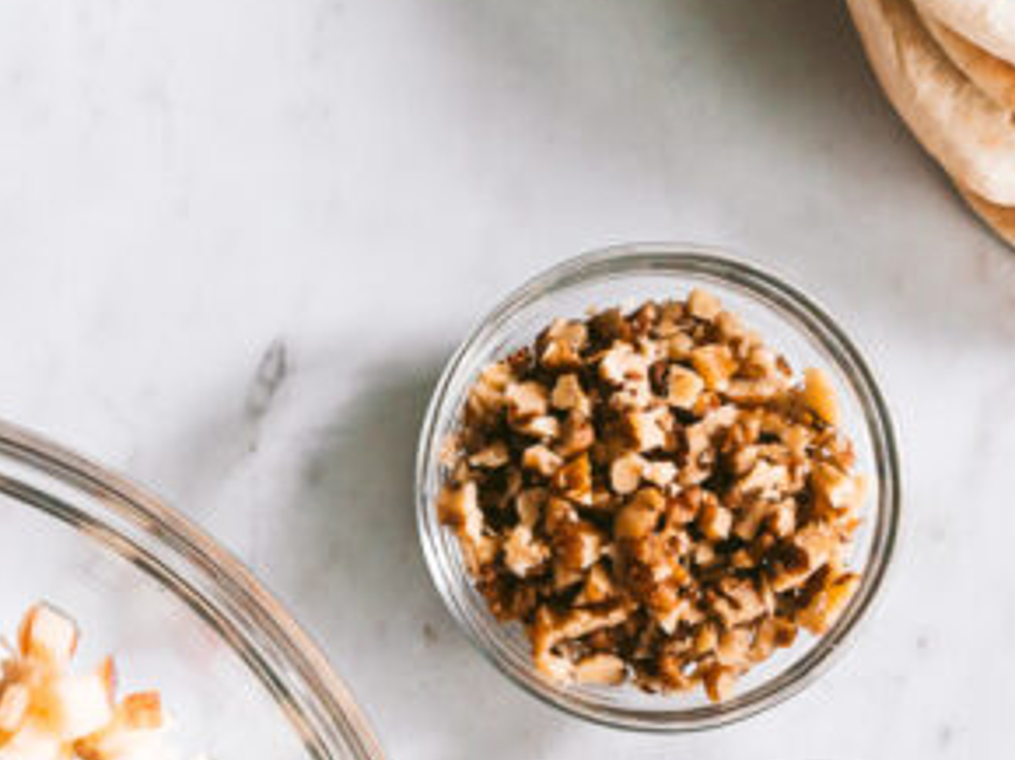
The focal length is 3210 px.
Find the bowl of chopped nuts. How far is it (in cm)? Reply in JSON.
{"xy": [659, 488], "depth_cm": 62.7}
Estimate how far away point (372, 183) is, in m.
0.67
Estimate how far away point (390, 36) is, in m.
0.67
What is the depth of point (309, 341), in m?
0.67
